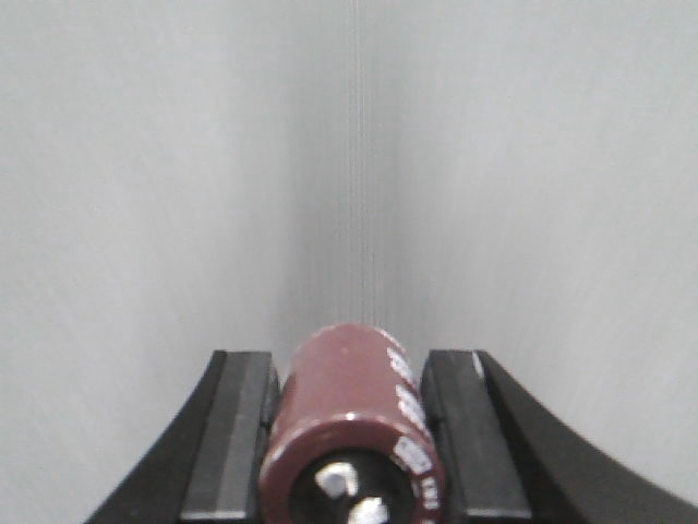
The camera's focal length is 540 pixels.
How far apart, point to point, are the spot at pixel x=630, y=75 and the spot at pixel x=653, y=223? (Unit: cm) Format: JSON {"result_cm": 7.5}
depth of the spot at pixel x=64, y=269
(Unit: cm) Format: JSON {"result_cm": 24.7}
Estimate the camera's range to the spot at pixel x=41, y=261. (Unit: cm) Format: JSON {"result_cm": 24.8}
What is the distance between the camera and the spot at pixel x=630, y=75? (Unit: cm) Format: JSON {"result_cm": 26.6}
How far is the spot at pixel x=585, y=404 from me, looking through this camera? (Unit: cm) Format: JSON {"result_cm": 23.6}
